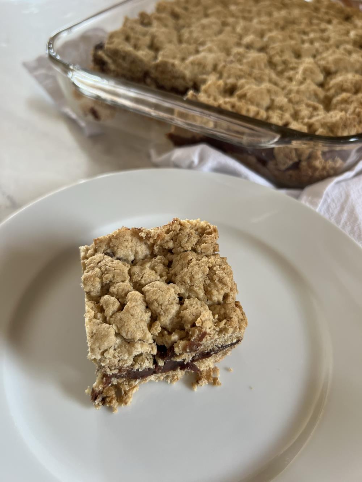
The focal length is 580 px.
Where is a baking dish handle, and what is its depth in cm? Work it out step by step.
Pixel: (173, 109)
Edges: (67, 75), (276, 141)
Apparent size = sqrt((276 - 67)**2 + (141 - 75)**2) = 219 px
Real size ~ 15.5 cm
Depth = focal length * real size / apparent size = 580 * 15.5 / 219 = 41.1 cm
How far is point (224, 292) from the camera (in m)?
0.314
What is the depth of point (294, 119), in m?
0.405
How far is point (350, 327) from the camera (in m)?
0.333
